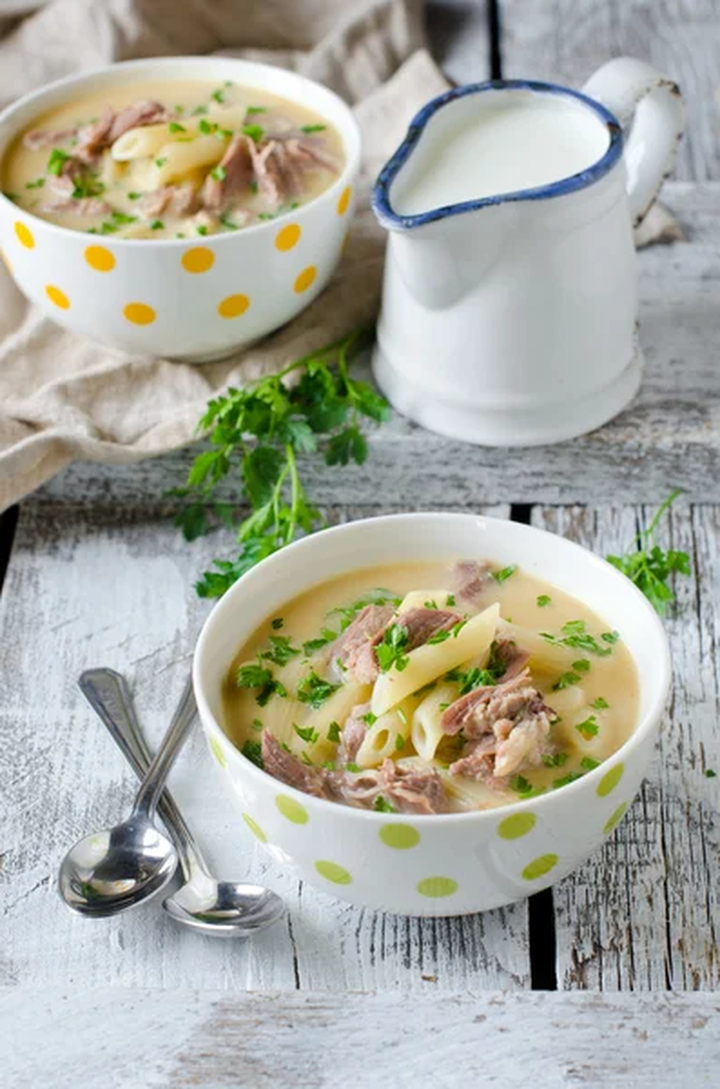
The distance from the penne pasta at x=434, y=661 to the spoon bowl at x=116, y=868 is 12.0cm.
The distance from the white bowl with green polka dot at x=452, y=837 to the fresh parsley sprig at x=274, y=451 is 24.0cm.
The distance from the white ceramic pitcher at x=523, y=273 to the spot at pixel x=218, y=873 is 23.6cm.
